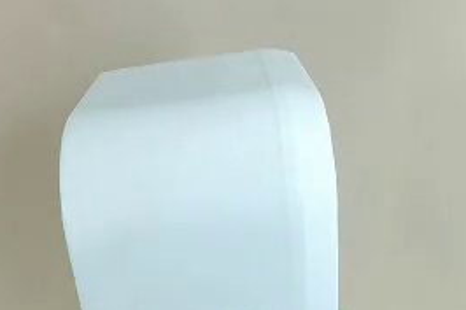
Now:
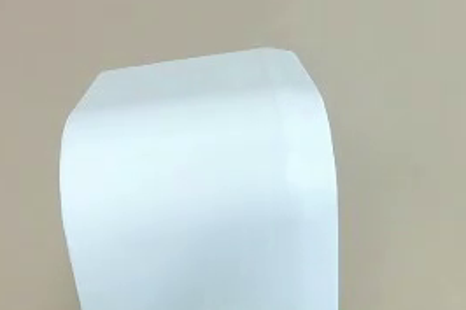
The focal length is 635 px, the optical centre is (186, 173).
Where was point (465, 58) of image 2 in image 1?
out of view
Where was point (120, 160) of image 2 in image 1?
moved
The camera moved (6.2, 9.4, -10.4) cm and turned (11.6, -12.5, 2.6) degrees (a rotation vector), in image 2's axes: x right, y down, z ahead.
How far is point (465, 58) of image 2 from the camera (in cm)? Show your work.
Same point in image 1: out of view, so can't triangulate
Depth: about 38.7 cm
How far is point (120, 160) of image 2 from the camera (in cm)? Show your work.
Same point in image 1: it moved, so can't triangulate
Depth: about 10.0 cm
